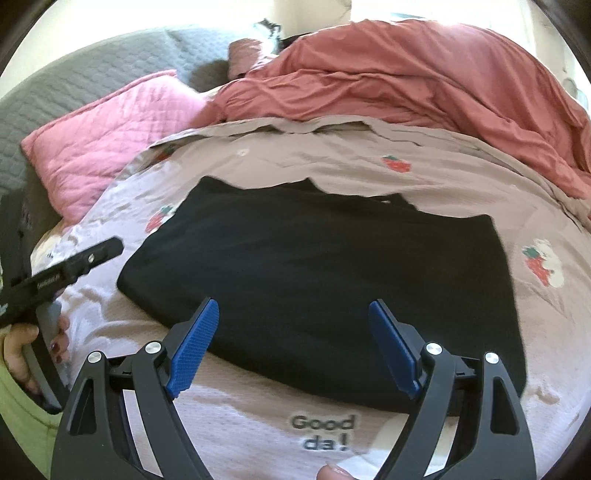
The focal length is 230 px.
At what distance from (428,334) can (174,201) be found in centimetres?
41.2

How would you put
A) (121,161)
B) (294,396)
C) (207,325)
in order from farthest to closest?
(121,161) > (294,396) > (207,325)

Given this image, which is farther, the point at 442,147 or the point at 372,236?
the point at 442,147

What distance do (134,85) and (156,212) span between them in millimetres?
681

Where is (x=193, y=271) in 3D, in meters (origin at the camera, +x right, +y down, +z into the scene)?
(-0.096, 0.028, 0.202)

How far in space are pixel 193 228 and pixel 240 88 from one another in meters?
0.572

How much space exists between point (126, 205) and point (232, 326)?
0.405 metres

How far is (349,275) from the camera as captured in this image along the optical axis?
7.71 inches

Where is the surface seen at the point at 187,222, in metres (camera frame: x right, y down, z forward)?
(-0.136, -0.027, 0.267)

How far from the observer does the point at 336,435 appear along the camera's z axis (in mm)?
113

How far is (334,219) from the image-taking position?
0.252 meters

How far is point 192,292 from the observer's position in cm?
18.6

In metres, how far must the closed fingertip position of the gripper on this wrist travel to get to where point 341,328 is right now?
0.052

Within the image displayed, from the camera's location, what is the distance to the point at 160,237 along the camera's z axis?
257 millimetres

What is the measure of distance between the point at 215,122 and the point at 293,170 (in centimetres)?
52.7

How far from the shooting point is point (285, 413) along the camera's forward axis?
12.8 centimetres

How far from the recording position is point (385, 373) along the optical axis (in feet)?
0.419

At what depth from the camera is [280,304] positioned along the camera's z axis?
17.5 cm

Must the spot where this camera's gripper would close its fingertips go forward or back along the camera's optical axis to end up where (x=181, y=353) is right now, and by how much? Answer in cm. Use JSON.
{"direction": "back", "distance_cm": 6.0}

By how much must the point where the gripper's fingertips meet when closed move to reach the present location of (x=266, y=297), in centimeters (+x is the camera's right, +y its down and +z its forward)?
(-2.4, 0.8, 5.1)

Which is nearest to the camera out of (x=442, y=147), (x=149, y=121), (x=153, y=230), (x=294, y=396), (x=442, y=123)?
(x=294, y=396)

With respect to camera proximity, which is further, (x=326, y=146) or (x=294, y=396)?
(x=326, y=146)

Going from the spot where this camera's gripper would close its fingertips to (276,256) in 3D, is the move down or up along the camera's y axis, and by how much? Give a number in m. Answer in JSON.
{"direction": "up", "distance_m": 0.024}

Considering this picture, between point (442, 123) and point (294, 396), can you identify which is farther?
point (442, 123)

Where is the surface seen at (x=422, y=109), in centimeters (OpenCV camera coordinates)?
(32.2, -33.3, 42.5)

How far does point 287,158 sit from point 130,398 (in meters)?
0.427

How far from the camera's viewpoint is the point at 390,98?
1.438 feet
